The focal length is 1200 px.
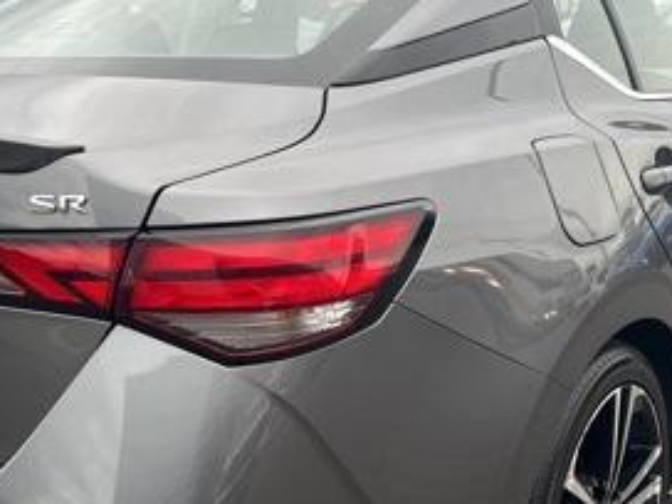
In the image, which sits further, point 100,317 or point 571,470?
point 571,470

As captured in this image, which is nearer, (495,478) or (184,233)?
(184,233)

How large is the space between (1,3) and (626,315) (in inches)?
72.5

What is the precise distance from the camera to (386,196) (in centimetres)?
192

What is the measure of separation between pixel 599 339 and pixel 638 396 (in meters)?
0.34

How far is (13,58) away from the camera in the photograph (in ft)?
8.29

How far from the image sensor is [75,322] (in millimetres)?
1765

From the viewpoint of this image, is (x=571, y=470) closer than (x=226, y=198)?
No

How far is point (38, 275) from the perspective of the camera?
1778mm

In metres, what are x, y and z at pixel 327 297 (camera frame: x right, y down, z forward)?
(-0.01, 0.07, 1.79)

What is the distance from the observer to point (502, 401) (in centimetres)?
208

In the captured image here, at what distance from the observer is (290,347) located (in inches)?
69.5

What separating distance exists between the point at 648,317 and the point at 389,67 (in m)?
0.80

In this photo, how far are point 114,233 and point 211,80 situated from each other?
534 mm

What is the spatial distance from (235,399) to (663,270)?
3.96 ft

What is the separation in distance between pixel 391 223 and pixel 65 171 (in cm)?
51

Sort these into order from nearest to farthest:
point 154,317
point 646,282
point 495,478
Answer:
point 154,317 → point 495,478 → point 646,282

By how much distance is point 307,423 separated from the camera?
1.78 m

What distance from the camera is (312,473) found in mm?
1804

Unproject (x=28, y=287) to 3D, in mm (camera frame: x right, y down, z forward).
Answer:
(-461, 54, 1786)

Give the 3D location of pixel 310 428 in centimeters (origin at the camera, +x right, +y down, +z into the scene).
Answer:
(-4, 26, 179)

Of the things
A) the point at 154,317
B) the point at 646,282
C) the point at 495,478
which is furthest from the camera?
the point at 646,282

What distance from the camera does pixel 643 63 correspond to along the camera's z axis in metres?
2.90
